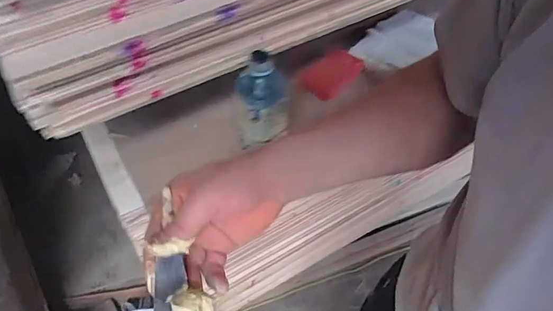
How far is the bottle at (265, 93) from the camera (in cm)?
58.5
